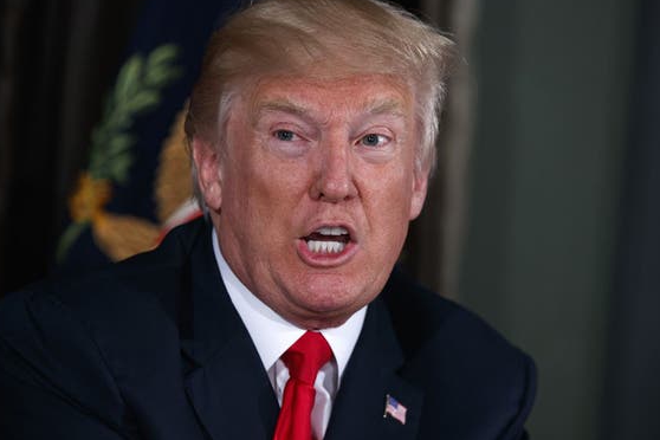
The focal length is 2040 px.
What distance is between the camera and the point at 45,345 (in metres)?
3.38

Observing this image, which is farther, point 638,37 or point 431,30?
point 638,37

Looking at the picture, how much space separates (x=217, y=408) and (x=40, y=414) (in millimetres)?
335

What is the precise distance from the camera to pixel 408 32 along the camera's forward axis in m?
3.49

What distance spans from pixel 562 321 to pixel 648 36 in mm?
1221

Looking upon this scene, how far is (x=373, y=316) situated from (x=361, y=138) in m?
0.62

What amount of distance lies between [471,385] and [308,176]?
2.30ft

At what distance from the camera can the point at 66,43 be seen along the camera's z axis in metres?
5.98

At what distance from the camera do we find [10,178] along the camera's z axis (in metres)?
5.84

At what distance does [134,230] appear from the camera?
19.5ft

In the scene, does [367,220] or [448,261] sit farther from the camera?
[448,261]

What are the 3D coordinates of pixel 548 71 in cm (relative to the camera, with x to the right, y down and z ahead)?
(82, -56, 766)

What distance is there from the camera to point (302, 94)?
132 inches

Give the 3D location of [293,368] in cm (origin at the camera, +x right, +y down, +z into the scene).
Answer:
(-6, 27, 367)

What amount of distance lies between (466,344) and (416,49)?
74 centimetres

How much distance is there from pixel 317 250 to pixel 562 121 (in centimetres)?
437

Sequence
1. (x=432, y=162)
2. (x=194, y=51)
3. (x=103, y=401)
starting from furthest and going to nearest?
(x=194, y=51)
(x=432, y=162)
(x=103, y=401)

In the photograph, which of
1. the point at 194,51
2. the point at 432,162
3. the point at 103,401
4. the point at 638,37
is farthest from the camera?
the point at 638,37

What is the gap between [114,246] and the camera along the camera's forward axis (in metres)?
5.92

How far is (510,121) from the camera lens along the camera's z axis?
7670 millimetres

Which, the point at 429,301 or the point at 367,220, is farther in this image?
the point at 429,301

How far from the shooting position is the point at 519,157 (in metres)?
7.70

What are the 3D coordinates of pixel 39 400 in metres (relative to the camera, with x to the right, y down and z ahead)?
(-0.47, 0.29, 3.33)
